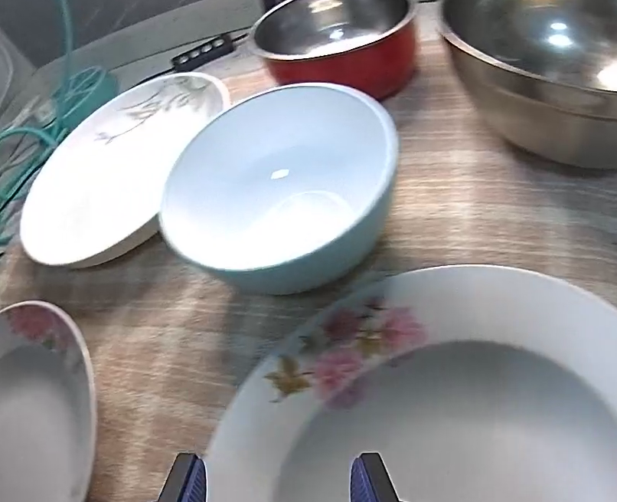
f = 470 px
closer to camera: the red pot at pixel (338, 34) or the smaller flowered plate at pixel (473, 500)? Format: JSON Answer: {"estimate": "smaller flowered plate"}
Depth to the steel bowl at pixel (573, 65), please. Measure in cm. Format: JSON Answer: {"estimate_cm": 23.5}
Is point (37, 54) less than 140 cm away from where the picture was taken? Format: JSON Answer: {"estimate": true}
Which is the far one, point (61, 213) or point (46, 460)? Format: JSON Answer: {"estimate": "point (61, 213)"}
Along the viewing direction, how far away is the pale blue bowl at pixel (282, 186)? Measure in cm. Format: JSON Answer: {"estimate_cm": 23.9}
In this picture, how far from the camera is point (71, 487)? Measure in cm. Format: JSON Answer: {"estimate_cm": 20.4}
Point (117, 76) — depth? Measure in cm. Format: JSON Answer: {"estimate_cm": 54.9}
